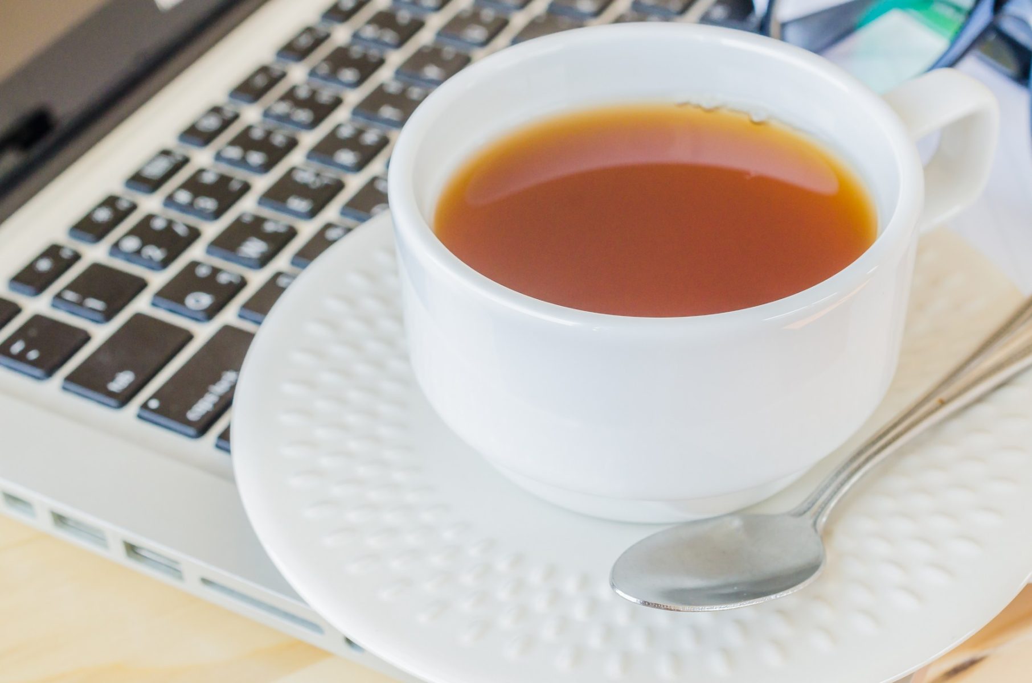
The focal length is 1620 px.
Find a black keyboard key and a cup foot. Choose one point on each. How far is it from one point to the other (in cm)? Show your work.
Black keyboard key: pixel (127, 361), depth ≈ 30.1 cm
Cup foot: pixel (647, 506), depth ≈ 25.3 cm
Offset across the image ≈ 9.5 cm
Depth offset = 30.1 − 25.3 = 4.8 cm
Straight-line distance = √(offset across the image² + depth offset²) = √(9.5² + 4.8²) = 10.6 cm
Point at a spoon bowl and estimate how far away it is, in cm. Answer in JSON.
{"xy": [719, 562], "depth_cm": 24.7}
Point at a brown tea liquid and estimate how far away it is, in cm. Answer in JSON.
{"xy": [656, 213], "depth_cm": 27.1}
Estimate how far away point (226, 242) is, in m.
0.326
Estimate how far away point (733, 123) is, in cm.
28.9
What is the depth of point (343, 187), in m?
0.344
